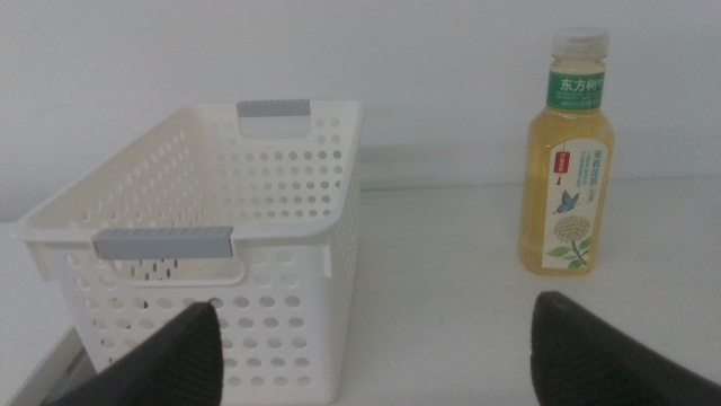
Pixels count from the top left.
How far am I from the bottle at <569, 147>, measured at the fingertips, in inches? Reply in plain English.
Answer: The Euclidean distance from the gripper fingertips to the bottle at <569, 147> is 13.1 inches.
Which way must you shift to be aligned with the white perforated plastic dustbin at <208, 218>: left or right? Reply in plain English.
Answer: Compared with the jaws, the white perforated plastic dustbin at <208, 218> is off to the left.
